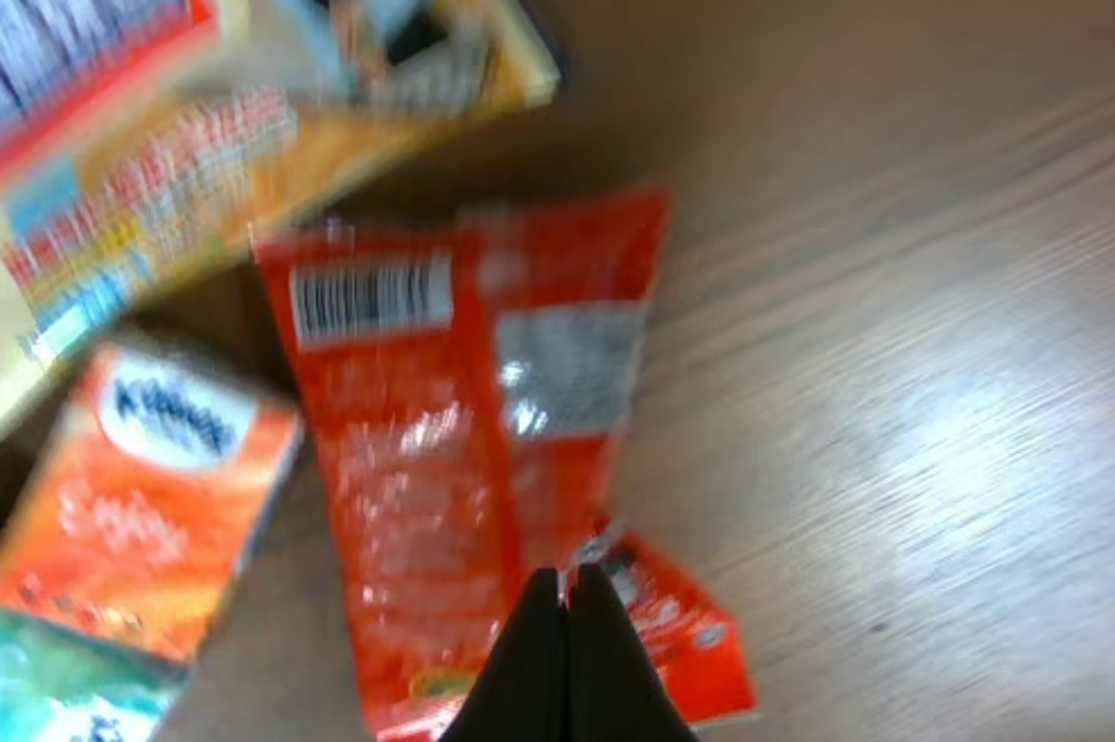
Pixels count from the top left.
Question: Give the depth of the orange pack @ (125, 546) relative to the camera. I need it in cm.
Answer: Around 18.6 centimeters

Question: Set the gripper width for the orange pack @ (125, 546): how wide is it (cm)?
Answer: Around 5.3 centimeters

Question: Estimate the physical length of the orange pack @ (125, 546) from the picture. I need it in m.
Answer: Around 0.076 meters

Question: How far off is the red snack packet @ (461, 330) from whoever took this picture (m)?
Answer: Around 0.180 meters

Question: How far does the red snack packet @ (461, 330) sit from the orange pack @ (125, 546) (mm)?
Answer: Around 104 millimeters

